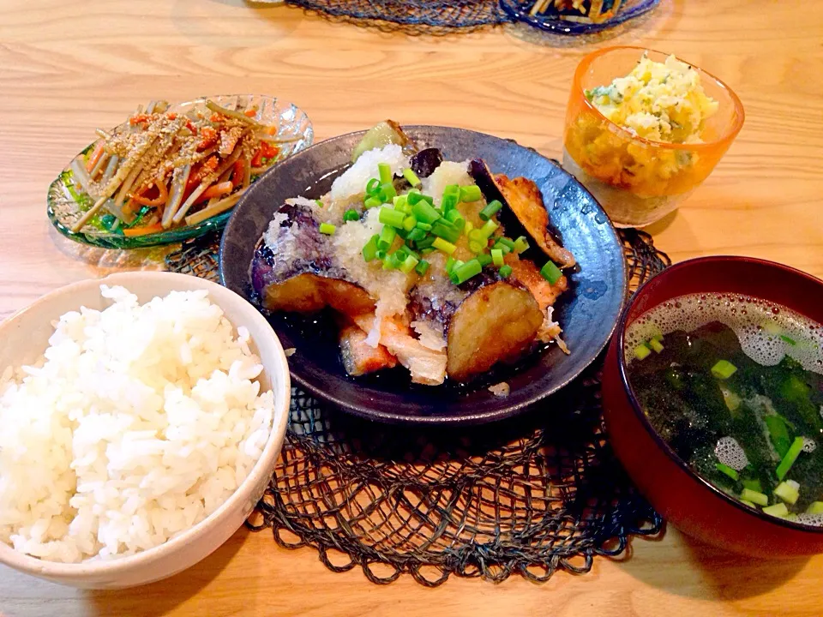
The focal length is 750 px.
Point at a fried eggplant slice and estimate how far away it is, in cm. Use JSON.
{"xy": [303, 269], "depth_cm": 35.8}
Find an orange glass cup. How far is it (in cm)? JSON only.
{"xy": [635, 158], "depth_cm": 40.2}
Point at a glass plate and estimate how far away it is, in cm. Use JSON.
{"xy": [104, 238], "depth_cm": 40.9}
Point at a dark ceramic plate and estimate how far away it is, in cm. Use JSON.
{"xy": [394, 386], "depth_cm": 35.2}
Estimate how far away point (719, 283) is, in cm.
32.8
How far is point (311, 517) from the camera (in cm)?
32.3
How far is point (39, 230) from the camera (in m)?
0.433
